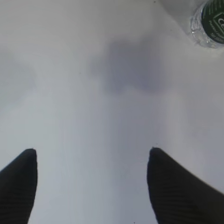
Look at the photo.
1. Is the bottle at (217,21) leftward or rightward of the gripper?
right
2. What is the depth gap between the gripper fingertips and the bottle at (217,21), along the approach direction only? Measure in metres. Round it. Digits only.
0.16
